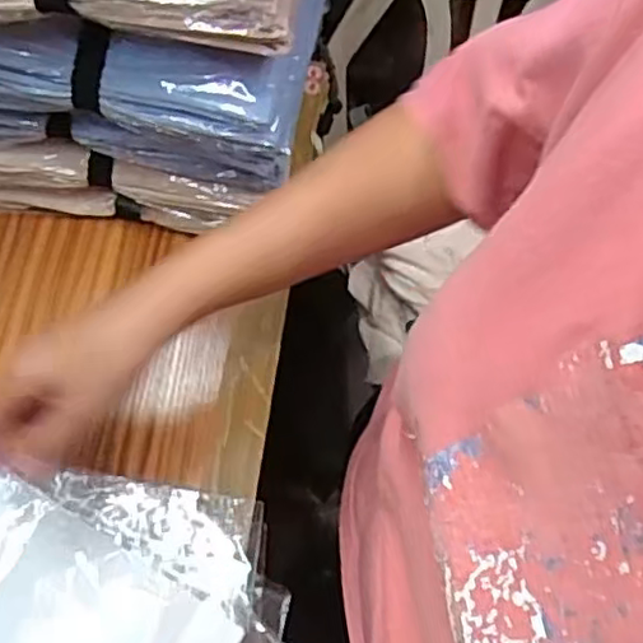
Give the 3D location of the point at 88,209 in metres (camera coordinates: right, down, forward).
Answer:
(-0.181, -0.087, 0.572)

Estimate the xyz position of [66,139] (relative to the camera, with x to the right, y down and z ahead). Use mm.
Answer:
(-182, -130, 519)

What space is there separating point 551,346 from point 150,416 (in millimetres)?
338

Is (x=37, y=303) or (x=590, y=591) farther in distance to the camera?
(x=37, y=303)

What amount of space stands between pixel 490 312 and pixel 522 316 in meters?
0.015

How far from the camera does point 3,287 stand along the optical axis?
1.825 ft

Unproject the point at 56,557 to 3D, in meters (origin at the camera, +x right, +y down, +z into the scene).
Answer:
(-0.158, 0.140, 0.454)

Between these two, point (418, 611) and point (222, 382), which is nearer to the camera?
point (418, 611)

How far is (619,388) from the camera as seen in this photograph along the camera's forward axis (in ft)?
0.762

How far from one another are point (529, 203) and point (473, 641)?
0.468ft

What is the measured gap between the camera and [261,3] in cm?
37.7

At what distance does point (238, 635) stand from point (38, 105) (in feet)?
1.146

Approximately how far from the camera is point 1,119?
0.496 m

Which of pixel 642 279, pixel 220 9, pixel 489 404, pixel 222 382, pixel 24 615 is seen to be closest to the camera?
pixel 642 279

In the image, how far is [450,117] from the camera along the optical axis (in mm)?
397

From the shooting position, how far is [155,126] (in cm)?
46.8

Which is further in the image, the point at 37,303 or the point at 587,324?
the point at 37,303

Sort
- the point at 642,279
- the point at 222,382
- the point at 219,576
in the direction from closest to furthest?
the point at 642,279
the point at 219,576
the point at 222,382

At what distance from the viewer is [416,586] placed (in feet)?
1.339

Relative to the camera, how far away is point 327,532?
138.9cm

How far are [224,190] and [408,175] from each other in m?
0.169

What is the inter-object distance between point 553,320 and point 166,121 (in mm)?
295

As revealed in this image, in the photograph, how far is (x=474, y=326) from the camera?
0.916 ft
